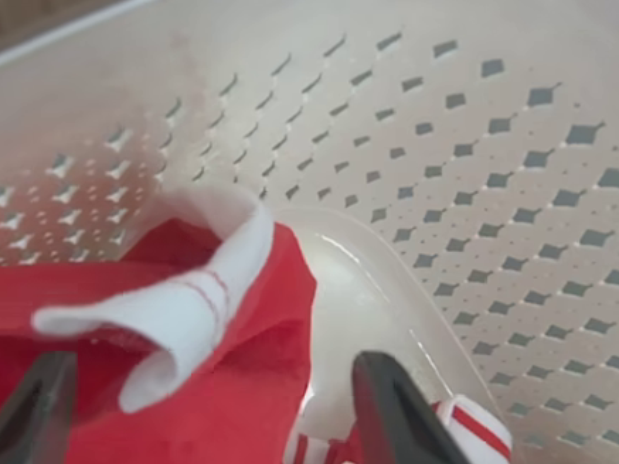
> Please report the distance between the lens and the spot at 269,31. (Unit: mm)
142 mm
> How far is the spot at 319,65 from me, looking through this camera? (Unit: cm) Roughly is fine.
16 cm
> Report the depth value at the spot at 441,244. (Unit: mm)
224 mm
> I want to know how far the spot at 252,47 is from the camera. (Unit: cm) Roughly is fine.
14 cm
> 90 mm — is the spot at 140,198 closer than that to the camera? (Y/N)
N
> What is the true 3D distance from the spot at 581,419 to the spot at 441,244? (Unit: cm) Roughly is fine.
7 cm
